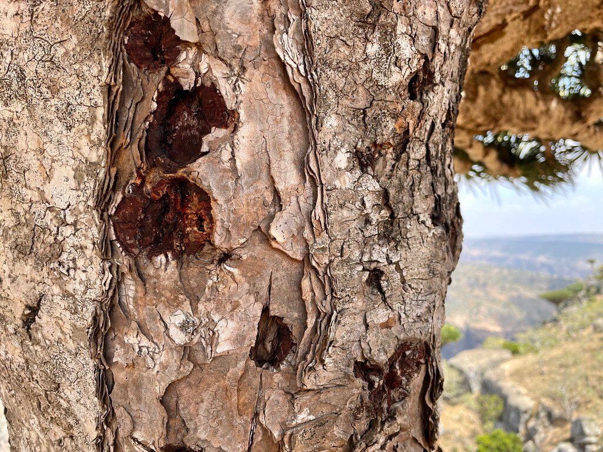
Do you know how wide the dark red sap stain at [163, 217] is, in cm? 10.6cm
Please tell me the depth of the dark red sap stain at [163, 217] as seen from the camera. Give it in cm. 66.0cm
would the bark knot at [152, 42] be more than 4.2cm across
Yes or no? Yes
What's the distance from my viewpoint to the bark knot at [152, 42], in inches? 24.9in
